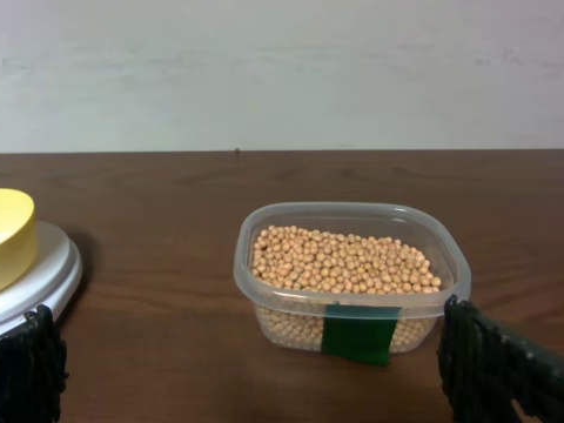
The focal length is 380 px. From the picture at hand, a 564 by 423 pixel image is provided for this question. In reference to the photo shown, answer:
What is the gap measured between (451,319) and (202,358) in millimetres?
234

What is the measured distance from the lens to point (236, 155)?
1.992 ft

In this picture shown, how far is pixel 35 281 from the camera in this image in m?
0.297

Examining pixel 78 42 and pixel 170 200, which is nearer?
pixel 170 200

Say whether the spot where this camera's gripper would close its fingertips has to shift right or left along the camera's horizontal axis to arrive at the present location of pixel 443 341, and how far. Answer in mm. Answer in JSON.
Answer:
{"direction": "right", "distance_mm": 47}

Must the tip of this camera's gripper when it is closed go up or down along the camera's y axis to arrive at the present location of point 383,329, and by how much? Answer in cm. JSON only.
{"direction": "down", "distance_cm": 4.4}

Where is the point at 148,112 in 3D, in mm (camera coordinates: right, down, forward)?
(-209, -156, 578)

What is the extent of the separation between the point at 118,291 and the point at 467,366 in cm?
32.5

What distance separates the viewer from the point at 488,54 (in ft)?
1.819

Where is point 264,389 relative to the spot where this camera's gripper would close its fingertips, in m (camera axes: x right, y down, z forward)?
(-0.002, 0.090, 0.172)

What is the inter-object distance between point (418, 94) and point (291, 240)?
0.378 m

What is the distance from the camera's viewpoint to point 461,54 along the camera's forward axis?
553 mm

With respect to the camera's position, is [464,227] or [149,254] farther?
[464,227]

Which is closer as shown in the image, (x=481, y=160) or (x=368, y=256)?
(x=368, y=256)

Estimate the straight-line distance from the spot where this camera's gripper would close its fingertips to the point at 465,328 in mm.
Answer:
51

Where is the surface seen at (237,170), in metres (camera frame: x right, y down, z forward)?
(-0.066, -0.060, 0.560)

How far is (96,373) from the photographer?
10.64 inches

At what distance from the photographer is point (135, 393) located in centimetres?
25.9

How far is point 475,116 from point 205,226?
1.449 ft

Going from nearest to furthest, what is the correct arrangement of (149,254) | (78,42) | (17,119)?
(149,254), (78,42), (17,119)

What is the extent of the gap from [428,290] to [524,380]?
225 millimetres

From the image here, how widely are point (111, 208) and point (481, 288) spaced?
41.4 cm

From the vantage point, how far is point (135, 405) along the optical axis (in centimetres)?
25.1

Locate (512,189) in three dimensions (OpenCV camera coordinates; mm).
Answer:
(292, -28, 515)

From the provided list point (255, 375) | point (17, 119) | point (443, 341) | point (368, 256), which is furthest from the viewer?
point (17, 119)

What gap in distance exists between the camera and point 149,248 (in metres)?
0.398

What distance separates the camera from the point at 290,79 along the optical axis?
0.560 meters
